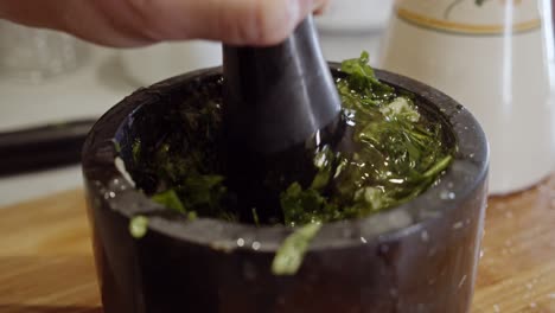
From where the picture was taken, the green herb on mortar rim at column 294, row 250 is about 367 millimeters away.
The green herb on mortar rim at column 294, row 250 lies at a distance from the green sauce at column 339, row 174 of about 77 millimeters.
The 3D distance between the black pestle at column 275, row 119 and the spot at column 246, row 240 comes to 66 millimeters.
For the spot at column 374, row 87 versus the spot at column 372, row 263, closer to the camera is the spot at column 372, row 263.
The green sauce is at a depth of 438 millimeters.
The distance between the camera and the black pestle at column 275, row 119 comes out to 423 millimeters.
Looking through the camera, the spot at column 115, row 228 is about 391 millimeters away.
The estimated depth of the spot at column 246, row 240 from the camera is 371 millimeters.
